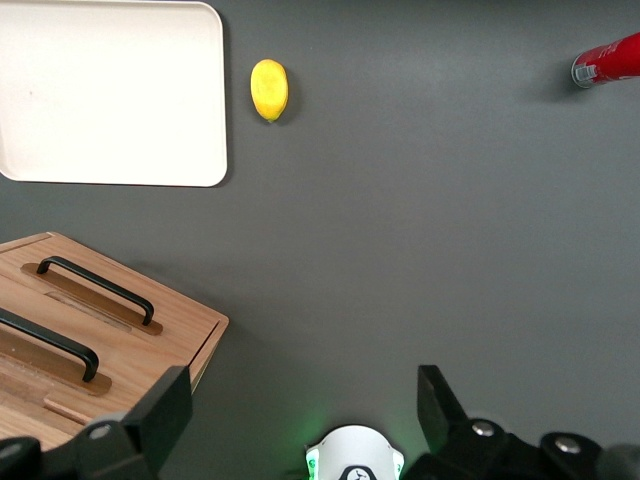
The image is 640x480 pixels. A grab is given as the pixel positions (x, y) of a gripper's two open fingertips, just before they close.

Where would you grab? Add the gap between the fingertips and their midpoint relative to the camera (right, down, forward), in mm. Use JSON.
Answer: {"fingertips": [[247, 92], [295, 93]], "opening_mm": 71, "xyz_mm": [-80, -224, 581]}

